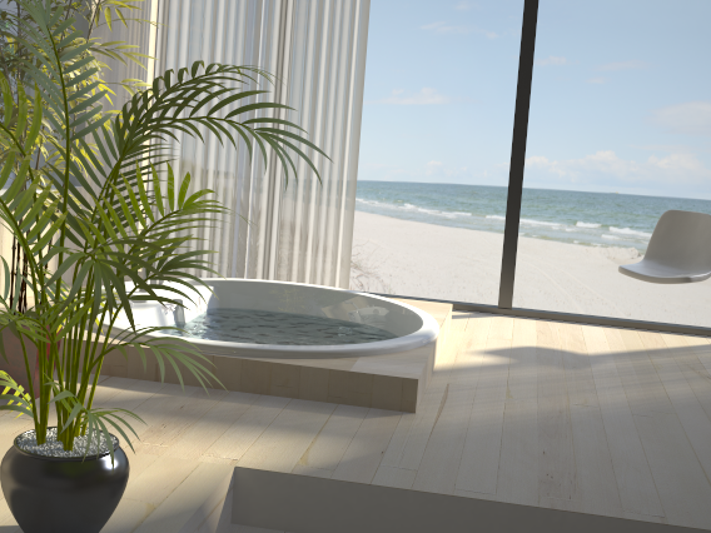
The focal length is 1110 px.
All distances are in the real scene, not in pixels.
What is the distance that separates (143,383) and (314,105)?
7.75ft

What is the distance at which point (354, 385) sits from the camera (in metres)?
4.02

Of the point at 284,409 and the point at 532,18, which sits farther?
the point at 532,18

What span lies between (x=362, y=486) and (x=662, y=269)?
284 cm

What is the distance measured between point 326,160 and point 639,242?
10.8 meters

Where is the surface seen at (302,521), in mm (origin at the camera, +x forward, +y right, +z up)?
(3260, -155, -736)

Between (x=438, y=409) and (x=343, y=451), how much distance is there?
2.18ft

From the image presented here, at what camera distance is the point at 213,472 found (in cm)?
321

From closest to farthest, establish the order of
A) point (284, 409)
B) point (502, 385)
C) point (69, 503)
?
point (69, 503) < point (284, 409) < point (502, 385)

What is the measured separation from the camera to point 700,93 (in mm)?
15466

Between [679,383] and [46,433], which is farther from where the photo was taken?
[679,383]

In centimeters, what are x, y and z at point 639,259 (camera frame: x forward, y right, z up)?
(1598, 405, 11)

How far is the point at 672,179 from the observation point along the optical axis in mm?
15720

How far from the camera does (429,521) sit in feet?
10.5

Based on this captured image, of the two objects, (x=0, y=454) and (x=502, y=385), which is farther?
(x=502, y=385)

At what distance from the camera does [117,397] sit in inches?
153

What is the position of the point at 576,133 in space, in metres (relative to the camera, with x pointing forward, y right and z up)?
(15.93, 3.17, 1.92)

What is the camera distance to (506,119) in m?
16.0

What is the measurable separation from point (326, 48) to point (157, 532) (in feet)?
12.3

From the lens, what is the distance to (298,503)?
3.26 m

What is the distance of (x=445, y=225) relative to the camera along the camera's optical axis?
53.5ft

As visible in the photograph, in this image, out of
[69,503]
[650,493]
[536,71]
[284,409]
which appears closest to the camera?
[69,503]

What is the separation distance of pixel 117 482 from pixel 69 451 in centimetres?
13
